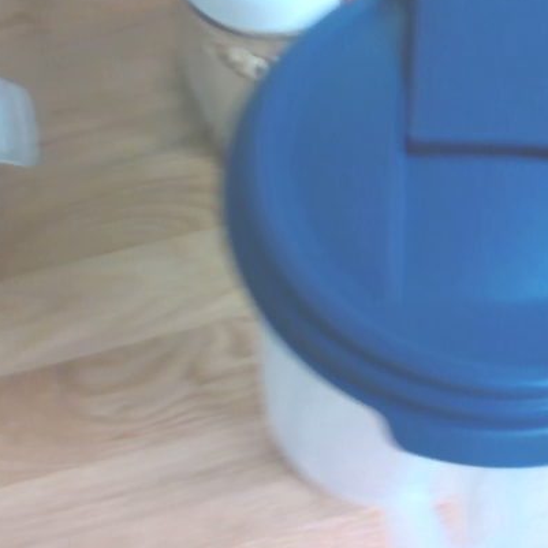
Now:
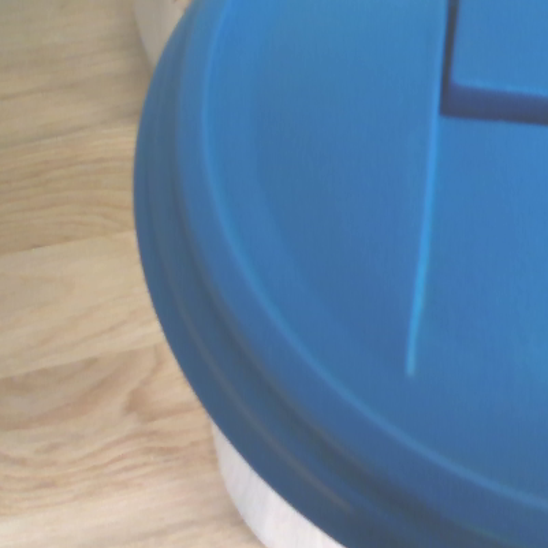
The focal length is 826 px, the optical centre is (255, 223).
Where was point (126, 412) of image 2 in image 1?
[185, 378]
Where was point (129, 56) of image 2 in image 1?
[177, 95]
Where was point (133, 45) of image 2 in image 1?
[180, 86]
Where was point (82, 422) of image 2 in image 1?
[150, 389]
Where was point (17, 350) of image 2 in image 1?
[97, 333]
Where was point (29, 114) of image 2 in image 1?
[99, 145]
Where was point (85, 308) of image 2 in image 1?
[149, 299]
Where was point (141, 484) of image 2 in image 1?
[198, 435]
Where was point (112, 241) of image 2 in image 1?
[169, 244]
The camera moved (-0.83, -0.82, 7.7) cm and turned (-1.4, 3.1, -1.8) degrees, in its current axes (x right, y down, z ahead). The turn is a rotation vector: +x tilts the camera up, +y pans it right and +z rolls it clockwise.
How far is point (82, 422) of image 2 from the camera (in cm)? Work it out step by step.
Match in image 1: (150, 389)
Lens distortion: small
With the camera's turn undone = (150, 389) rotated by (1.4, -3.1, 1.8) degrees = (100, 365)
Disparity in y = 365 − 422 = -57 px
Pixels from centre = 365 − 223 = 142 px
Depth = (focal length × move down − pixels from centre × move ahead) ÷ disparity = (826 × (-0.82) − 142 × 7.7) ÷ (-57) = (-677.32 − 1093.4) ÷ (-57) = -1770.72 ÷ (-57) = 31.1 cm
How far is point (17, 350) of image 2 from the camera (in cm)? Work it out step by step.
Match in image 1: (97, 333)
Lens distortion: small
With the camera's turn undone = (97, 333) rotated by (1.4, -3.1, 1.8) degrees = (48, 308)
Disparity in y = 308 − 350 = -42 px
Pixels from centre = 308 − 223 = 85 px
Depth = (focal length × move down − pixels from centre × move ahead) ÷ disparity = (826 × (-0.82) − 85 × 7.7) ÷ (-42) = (-677.32 − 654.5) ÷ (-42) = -1331.82 ÷ (-42) = 31.7 cm
